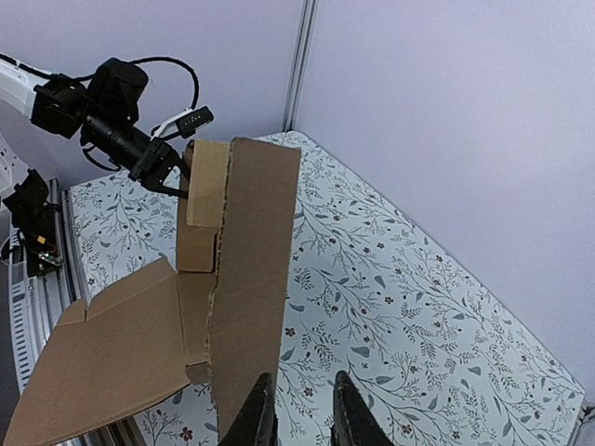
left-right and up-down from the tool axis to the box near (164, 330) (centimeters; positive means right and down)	[-16, 18]
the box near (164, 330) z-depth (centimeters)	34
